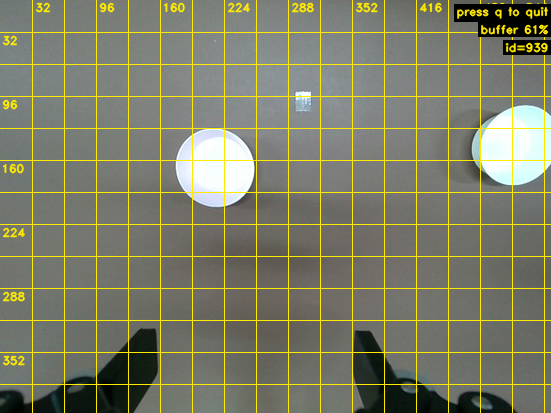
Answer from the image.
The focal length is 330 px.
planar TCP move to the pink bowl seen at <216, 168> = 9.2 cm to the left / 9.7 cm up
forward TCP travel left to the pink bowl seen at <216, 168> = 39.6 cm
